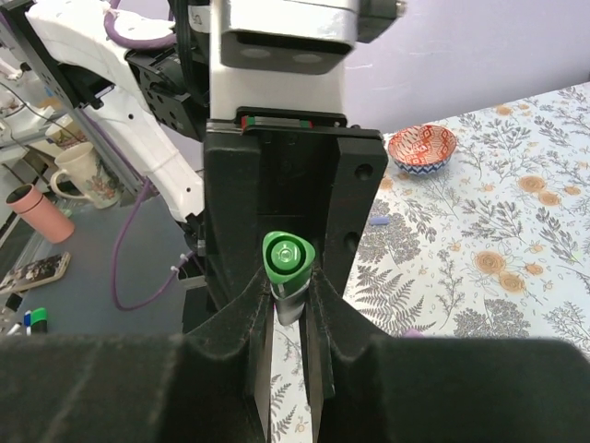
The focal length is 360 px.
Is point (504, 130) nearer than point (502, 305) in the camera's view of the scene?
No

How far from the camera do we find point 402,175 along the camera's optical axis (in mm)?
689

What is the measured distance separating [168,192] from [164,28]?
24.9 cm

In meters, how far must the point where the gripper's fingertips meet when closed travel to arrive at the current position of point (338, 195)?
0.038

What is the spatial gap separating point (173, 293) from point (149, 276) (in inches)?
3.10

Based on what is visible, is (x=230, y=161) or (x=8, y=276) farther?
(x=8, y=276)

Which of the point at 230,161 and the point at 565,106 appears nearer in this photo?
the point at 230,161

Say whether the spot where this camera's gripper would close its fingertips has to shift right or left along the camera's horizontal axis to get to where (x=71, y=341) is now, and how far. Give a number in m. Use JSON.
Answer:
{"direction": "left", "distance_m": 0.020}

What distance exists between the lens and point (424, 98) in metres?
0.782

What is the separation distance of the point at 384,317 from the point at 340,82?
41.6cm

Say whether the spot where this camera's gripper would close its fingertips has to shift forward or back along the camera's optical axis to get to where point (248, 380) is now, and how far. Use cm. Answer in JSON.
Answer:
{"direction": "back", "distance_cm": 8.9}

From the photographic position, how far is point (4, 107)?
3.838 ft

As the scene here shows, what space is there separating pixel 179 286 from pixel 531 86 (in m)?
0.838

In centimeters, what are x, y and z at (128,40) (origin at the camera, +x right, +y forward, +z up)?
(-13.0, 28.0, 14.5)

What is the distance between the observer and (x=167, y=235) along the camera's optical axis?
0.754m

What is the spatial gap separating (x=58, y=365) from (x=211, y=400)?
0.071ft

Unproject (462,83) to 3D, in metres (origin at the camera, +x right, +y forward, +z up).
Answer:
(0.354, 0.762, 0.301)

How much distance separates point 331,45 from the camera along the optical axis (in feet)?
0.364

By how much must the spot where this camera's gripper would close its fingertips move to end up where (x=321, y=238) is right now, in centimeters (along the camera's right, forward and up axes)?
(1.3, 1.6, 1.3)

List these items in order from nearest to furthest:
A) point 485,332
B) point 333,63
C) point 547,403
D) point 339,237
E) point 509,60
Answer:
point 547,403 → point 333,63 → point 339,237 → point 485,332 → point 509,60

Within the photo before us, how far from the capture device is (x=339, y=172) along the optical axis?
0.149 metres

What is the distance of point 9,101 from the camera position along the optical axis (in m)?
1.179

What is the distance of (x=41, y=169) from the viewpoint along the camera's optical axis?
8.144ft

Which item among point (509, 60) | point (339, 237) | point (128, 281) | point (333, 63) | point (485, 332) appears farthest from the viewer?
point (509, 60)

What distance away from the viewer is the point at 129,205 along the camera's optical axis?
866mm

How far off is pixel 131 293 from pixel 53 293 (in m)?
0.197

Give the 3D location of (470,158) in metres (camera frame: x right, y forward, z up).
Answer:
(0.328, 0.674, 0.126)
